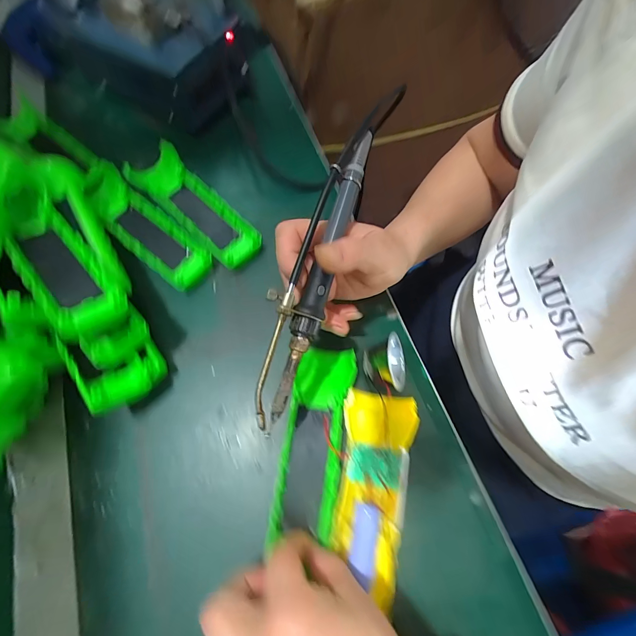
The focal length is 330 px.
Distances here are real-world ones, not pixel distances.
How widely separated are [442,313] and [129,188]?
0.385 meters

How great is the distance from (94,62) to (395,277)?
0.452 m

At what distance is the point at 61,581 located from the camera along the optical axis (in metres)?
0.230

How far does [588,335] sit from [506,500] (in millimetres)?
272

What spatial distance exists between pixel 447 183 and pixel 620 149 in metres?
0.162

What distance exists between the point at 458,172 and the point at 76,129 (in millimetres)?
509

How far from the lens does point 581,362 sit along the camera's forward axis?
18.9 centimetres

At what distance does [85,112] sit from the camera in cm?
43.5

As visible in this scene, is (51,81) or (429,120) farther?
(429,120)

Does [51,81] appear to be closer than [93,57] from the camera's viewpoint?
No

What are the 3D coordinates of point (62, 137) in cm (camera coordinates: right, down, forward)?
(-30.0, -21.2, 38.2)

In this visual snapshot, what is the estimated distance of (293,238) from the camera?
0.703ft

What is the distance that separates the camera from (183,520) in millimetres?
256

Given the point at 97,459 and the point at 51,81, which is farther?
the point at 51,81

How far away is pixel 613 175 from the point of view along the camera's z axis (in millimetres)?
175

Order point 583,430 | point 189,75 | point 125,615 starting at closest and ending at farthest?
point 583,430
point 125,615
point 189,75

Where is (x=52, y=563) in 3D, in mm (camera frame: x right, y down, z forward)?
(-190, 176, 233)

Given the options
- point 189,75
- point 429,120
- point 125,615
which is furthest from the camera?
point 429,120

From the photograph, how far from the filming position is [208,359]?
293mm

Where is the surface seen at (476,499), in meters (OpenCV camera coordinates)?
(0.121, 0.139, 0.249)

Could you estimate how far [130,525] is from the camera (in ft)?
0.813

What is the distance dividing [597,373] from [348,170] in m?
0.192

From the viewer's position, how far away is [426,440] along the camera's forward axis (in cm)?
26.4
